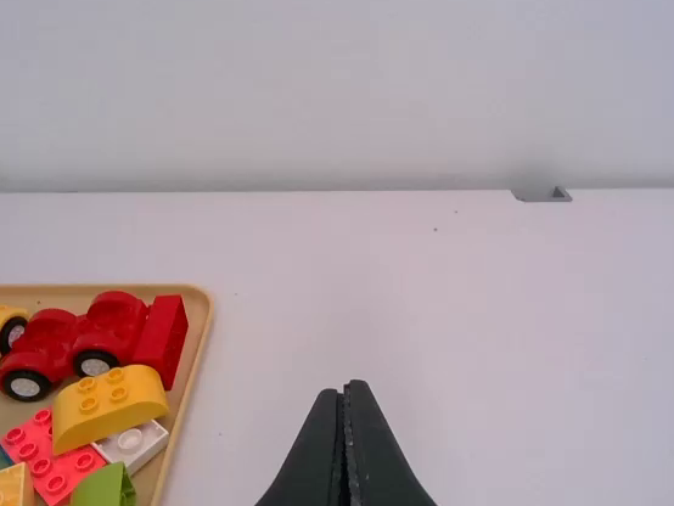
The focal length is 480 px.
Identify whether the white block at (134, 447) is left or right of the gripper in the image. Format: JSON
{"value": "left"}
The distance from the gripper fingertips to the arched yellow block at (118, 399) is what, in m? Format: JSON
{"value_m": 0.224}
Guess how far the white block at (134, 447) is from the lens. (in m) Format: JSON
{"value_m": 0.270}
